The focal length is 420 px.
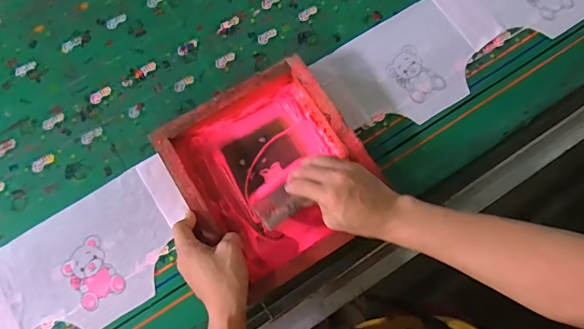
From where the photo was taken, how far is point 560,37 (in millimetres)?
661

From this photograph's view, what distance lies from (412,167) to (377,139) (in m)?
0.064

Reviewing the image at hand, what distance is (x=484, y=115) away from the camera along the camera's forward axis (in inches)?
25.04

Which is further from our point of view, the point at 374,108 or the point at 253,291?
the point at 374,108

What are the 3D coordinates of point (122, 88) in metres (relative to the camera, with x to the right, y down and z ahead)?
(-0.255, -0.114, 0.641)

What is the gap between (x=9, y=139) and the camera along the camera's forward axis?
620mm

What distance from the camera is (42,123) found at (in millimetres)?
623

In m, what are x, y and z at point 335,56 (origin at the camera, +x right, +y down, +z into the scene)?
(0.067, -0.167, 0.655)

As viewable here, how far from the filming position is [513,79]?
2.126ft

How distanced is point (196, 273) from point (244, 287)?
0.191 feet

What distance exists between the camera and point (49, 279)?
1.854 feet

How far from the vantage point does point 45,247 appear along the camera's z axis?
57.8 centimetres

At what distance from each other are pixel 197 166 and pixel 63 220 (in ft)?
0.647

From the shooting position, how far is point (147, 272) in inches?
22.51

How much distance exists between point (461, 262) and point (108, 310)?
44.6 cm

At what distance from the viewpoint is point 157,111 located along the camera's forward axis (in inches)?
24.86

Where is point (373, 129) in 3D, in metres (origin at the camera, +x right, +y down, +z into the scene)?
(0.120, -0.051, 0.621)

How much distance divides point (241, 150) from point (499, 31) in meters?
0.440

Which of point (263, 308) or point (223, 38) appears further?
point (223, 38)

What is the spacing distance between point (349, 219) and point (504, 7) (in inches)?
17.98

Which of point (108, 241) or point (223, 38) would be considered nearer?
point (108, 241)
